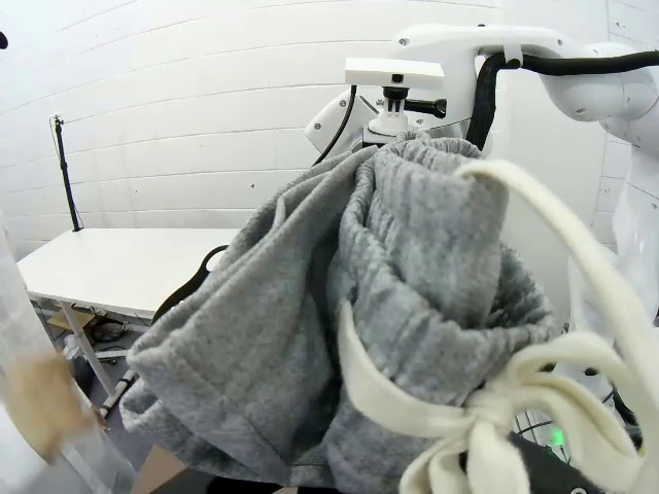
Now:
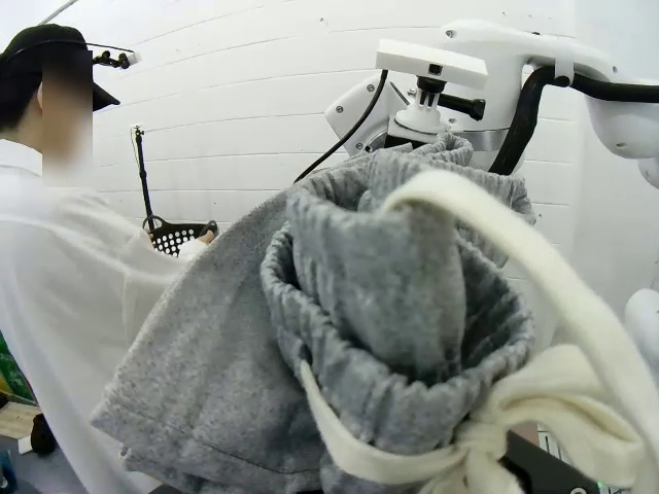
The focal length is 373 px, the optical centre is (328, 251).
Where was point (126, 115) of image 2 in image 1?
[44, 108]
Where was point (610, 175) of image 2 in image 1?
[538, 143]
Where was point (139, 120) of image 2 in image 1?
[59, 110]
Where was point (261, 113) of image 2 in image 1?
[180, 96]
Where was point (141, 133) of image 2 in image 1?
[61, 123]
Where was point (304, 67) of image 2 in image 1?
[224, 46]
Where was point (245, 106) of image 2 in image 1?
[165, 89]
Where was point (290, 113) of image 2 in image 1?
[211, 94]
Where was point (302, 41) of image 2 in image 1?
[223, 20]
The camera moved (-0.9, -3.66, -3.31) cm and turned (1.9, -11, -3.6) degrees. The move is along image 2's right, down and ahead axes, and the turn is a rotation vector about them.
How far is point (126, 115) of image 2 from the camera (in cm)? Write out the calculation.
In image 1: (44, 108)
Lens distortion: too large to triangulate
Depth by eye ≈ 187.9 cm
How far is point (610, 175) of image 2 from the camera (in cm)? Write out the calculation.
In image 1: (538, 143)
Lens distortion: too large to triangulate
Depth by eye ≈ 125.0 cm
